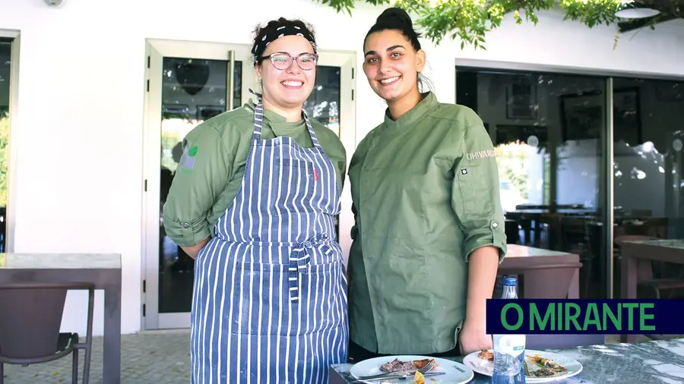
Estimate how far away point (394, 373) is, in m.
1.293
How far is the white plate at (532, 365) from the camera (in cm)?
136.2
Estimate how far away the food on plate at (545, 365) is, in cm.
132.7
